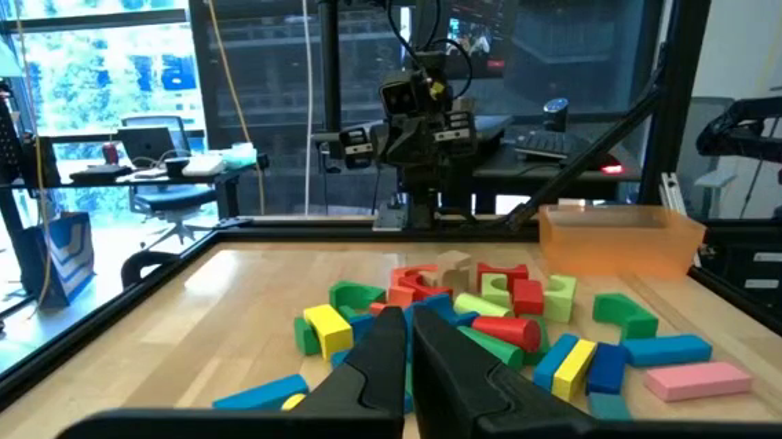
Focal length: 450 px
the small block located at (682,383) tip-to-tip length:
8.0 centimeters
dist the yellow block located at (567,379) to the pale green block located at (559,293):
15.3 centimeters
